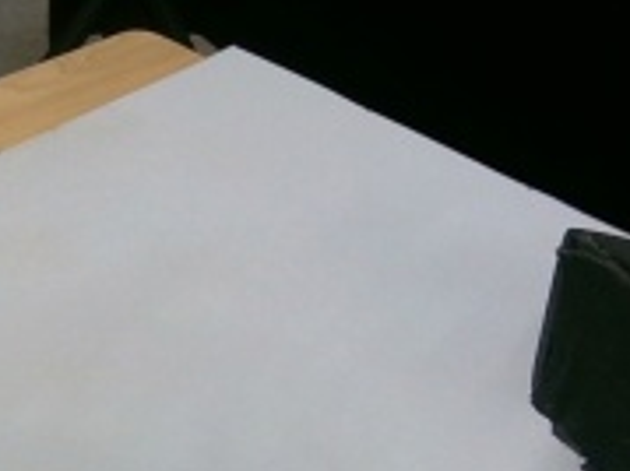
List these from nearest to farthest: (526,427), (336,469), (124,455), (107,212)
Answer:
(124,455), (336,469), (526,427), (107,212)

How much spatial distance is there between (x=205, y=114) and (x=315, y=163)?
3.37 inches

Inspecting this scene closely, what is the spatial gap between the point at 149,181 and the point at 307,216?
9.9cm

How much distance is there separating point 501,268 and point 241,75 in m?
0.24

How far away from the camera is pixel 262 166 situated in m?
0.50

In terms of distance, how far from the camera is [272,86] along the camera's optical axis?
590mm

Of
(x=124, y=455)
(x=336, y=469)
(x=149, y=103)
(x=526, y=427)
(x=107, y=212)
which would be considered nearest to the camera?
(x=124, y=455)

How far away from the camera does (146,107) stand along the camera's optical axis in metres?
0.53

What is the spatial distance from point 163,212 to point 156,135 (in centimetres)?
8.4

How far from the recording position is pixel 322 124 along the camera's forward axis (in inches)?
22.18

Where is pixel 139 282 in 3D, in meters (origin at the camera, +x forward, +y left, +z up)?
(0.390, 0.091, -0.025)

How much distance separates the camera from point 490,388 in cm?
40.2

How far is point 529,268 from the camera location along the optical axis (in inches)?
19.22

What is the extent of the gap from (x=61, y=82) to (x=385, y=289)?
300mm

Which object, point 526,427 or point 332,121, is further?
point 332,121

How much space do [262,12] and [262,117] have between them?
76.4 cm

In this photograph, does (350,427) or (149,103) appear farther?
(149,103)

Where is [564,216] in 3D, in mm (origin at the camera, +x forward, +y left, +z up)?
(544, -158, 13)

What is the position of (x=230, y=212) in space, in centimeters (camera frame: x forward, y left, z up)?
(45.7, 5.1, 1.4)

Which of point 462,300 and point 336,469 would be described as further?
point 462,300

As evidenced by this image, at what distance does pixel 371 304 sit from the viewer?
42.7 cm

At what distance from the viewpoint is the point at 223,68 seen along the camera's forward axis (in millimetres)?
597

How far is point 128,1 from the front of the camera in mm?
1548
